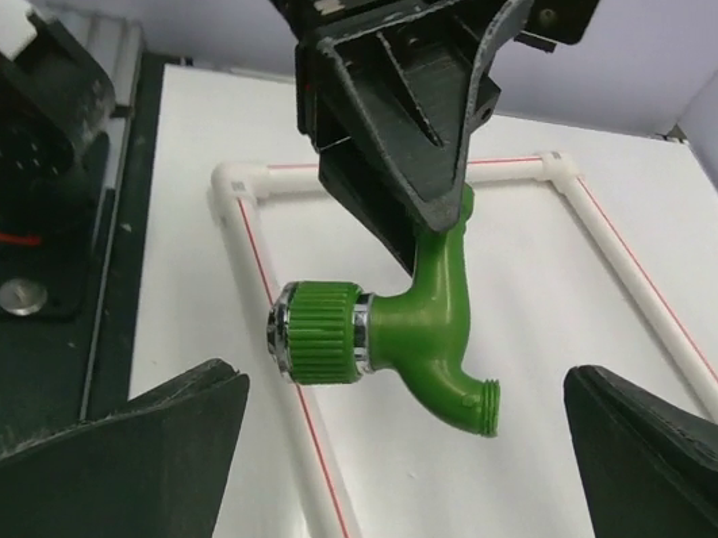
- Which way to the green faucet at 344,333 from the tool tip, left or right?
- left
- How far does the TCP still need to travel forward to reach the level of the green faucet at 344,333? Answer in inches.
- around 1.7 inches
